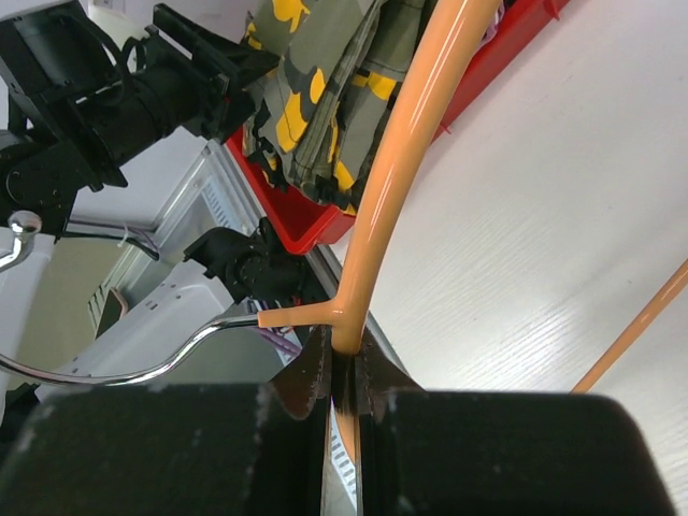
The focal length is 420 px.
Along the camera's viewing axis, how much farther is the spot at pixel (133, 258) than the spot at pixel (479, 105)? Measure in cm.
39.8 cm

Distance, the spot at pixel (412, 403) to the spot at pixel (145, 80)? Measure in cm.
39.6 cm

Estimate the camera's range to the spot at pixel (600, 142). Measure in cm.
37.7 cm

